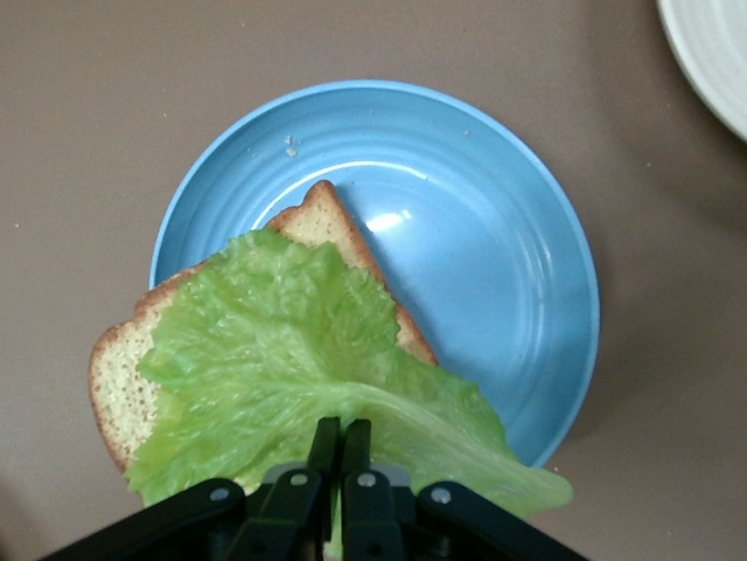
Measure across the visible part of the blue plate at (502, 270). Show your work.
Actual size: about 18.1 cm
Edges: (207, 149), (599, 331)
Apparent size = sqrt((599 - 207)^2 + (331 - 149)^2) = 432 px
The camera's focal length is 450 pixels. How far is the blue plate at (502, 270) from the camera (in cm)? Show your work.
Distance = focal length * actual size / apparent size = 450 * 18.1 / 432 = 18.9 cm
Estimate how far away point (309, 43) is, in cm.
21.6
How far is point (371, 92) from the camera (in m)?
0.186
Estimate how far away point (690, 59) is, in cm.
16.6
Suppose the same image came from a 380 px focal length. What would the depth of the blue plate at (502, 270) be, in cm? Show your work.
Distance = focal length * actual size / apparent size = 380 * 18.1 / 432 = 15.9 cm
